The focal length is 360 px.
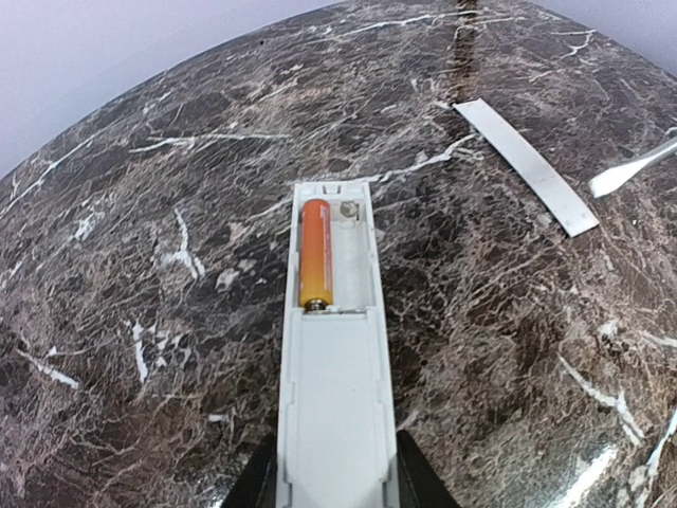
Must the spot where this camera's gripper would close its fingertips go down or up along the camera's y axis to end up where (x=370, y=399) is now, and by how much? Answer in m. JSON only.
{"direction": "up", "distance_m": 0.018}

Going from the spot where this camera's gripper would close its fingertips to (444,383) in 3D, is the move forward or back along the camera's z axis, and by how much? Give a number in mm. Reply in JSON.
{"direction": "forward", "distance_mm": 69}

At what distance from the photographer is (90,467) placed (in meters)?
0.152

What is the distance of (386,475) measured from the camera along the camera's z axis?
2.85 inches

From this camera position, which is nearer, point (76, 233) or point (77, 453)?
point (77, 453)

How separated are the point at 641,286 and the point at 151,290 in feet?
1.025

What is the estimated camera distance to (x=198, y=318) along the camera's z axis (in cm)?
19.9

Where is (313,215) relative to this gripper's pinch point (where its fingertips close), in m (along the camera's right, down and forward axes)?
(-0.008, -0.068, 0.035)

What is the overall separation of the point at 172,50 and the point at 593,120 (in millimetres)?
527

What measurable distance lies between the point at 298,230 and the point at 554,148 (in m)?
0.231

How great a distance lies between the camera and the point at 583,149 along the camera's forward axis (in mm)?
236

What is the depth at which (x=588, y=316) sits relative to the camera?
0.165 m

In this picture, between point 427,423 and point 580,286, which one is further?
point 580,286

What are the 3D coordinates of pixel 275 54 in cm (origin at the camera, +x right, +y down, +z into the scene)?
(-6.4, -23.7, 38.1)

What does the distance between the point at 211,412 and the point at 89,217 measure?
0.211m

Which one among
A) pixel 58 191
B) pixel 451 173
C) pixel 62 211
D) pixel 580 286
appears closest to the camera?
pixel 580 286

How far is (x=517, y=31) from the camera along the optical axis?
1.209 ft

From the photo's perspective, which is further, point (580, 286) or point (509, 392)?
point (580, 286)

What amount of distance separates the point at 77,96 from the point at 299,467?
542mm

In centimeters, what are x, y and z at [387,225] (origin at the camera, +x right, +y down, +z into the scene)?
(3.5, -1.8, 21.8)

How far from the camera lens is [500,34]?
36.3cm

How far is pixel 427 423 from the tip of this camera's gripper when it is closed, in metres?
0.077

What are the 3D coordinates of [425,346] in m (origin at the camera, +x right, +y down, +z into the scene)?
(0.048, 0.045, 0.173)

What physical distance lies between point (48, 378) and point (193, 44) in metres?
0.465

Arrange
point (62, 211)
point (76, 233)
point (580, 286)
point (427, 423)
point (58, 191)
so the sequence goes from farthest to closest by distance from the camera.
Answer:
point (58, 191) → point (62, 211) → point (76, 233) → point (580, 286) → point (427, 423)

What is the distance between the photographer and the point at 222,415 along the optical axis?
16.6 centimetres

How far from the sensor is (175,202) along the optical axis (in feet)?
0.843
